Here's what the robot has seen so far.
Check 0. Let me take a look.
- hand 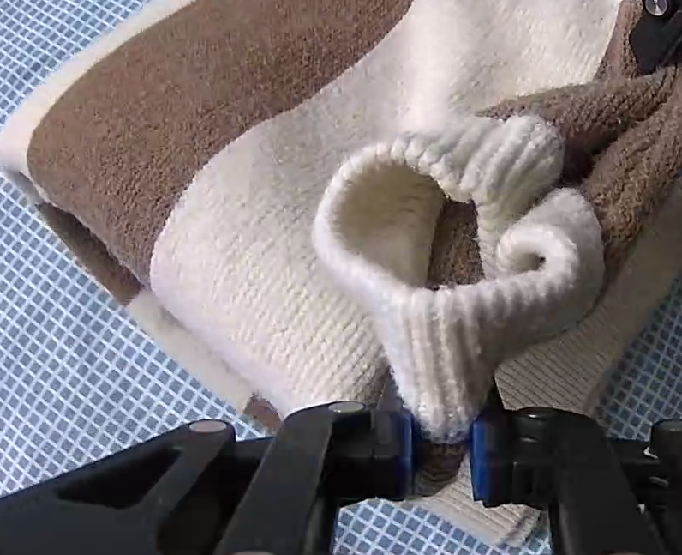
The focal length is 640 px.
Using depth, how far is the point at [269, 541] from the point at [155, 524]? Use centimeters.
around 1.4 cm
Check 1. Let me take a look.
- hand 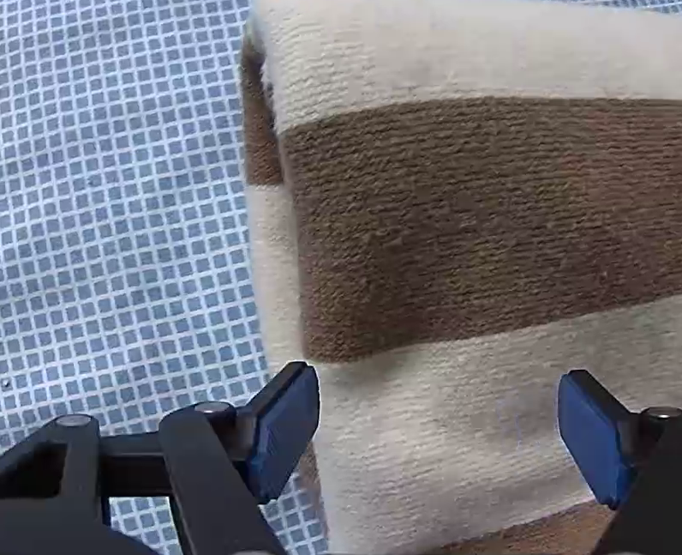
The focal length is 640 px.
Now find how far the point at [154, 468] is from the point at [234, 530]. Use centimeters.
around 2.8 cm
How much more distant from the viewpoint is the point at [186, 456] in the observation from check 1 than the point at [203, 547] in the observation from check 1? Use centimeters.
around 2.0 cm
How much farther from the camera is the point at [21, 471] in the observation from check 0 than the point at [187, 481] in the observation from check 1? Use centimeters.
17.3 cm
